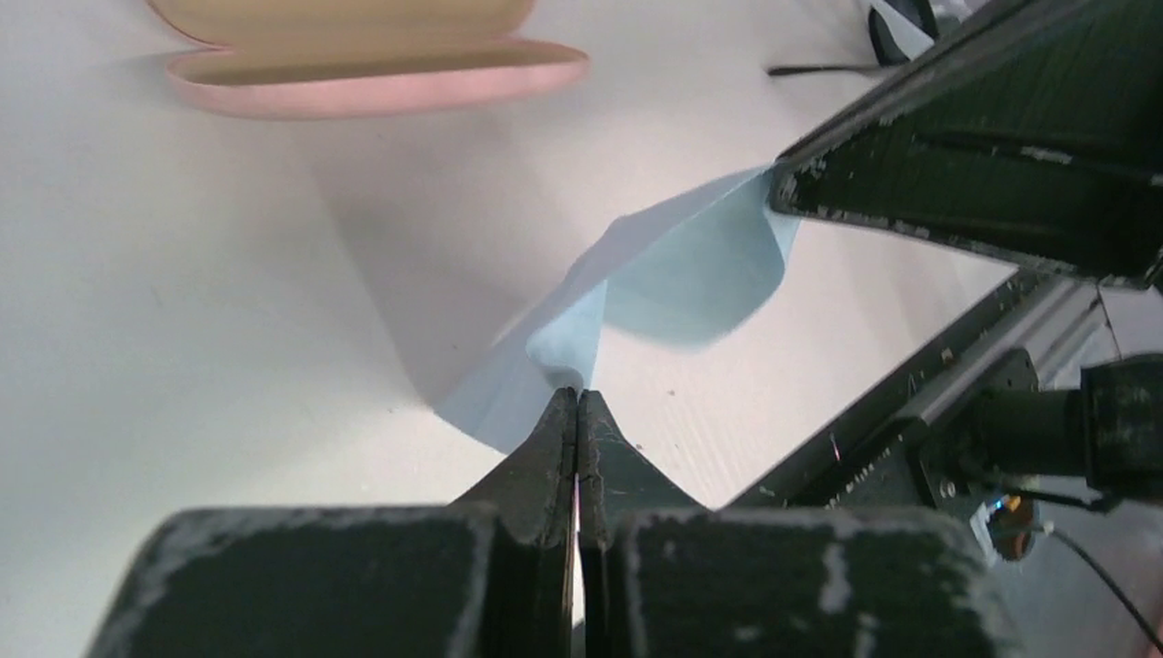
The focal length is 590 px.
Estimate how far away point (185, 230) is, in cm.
20.9
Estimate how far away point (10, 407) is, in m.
0.178
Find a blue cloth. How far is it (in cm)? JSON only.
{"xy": [680, 270], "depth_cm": 16.9}
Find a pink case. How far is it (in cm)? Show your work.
Pixel: (340, 58)
Opposite edges: (174, 59), (587, 59)
Size in the image = 587 - 174 = 413 px
Physical size ≈ 15.4 cm
Depth = focal length × physical size / size in the image = 590 × 15.4 / 413 = 22.0 cm
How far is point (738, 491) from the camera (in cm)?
32.5
